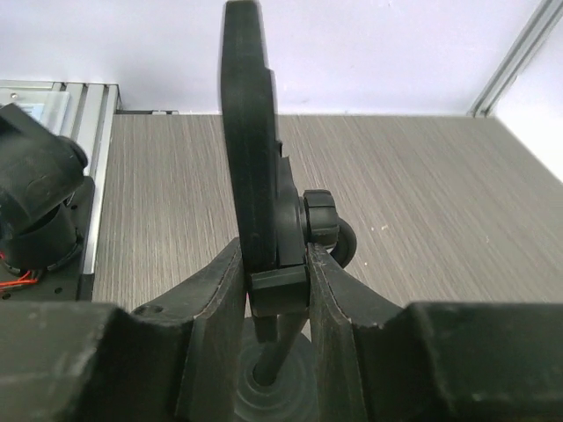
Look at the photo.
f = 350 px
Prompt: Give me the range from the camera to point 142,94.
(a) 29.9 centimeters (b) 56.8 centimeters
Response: b

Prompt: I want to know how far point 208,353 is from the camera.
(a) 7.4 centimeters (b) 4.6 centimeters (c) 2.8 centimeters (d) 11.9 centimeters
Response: a

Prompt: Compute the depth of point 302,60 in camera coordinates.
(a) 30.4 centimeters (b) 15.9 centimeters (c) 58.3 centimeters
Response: c

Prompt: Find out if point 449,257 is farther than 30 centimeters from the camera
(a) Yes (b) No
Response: a

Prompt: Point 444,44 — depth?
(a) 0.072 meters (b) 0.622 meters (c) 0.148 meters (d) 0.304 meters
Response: b

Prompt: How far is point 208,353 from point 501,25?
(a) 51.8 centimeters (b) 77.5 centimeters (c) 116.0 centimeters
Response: b

